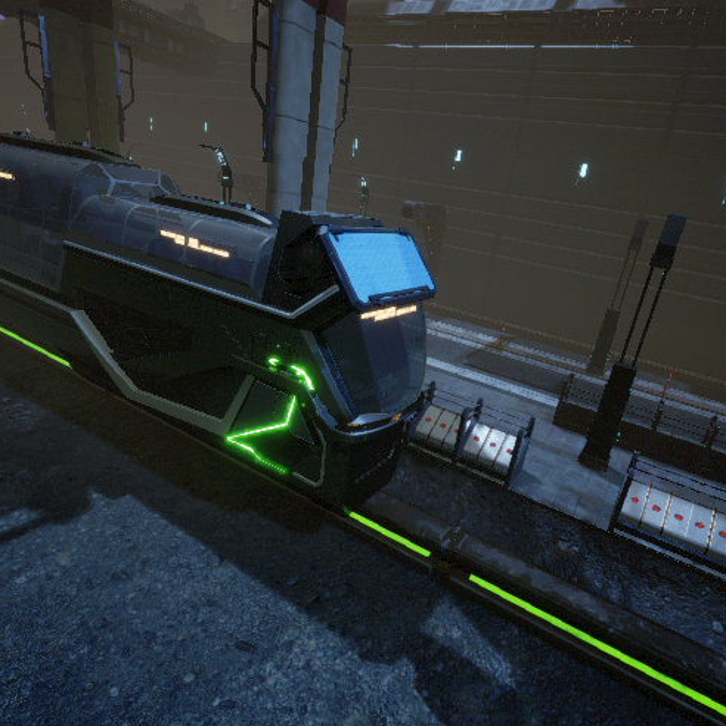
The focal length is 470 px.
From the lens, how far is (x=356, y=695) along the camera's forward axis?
20.5 feet

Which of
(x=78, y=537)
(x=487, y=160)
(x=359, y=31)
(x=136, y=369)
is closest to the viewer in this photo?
(x=78, y=537)

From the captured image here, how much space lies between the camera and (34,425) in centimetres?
1177

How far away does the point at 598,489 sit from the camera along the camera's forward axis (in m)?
9.62

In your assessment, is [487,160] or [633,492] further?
[487,160]

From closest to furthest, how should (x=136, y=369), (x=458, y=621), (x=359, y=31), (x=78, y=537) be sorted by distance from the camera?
1. (x=458, y=621)
2. (x=78, y=537)
3. (x=136, y=369)
4. (x=359, y=31)

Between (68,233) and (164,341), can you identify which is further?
(68,233)

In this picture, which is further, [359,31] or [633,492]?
[359,31]

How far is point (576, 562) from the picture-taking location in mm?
8348

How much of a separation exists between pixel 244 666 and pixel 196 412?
15.8 ft

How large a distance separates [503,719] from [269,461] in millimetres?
5531

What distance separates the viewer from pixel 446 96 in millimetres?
22727

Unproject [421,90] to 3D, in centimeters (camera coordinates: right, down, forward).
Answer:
(297, -1333, 2344)

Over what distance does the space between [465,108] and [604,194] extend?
7.69 m

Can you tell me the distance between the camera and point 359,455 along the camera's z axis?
8178mm

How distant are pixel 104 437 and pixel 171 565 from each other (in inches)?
189

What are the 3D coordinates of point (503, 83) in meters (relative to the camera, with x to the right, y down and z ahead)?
(6.41, -12.52, 21.10)

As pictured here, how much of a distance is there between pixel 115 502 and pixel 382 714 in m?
6.35

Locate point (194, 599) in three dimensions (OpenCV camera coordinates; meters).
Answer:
(-2.59, 3.70, 7.49)

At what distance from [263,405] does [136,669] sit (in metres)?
4.17

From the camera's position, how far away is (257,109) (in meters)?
29.5

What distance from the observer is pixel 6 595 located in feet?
24.0

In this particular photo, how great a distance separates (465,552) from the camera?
7.96m
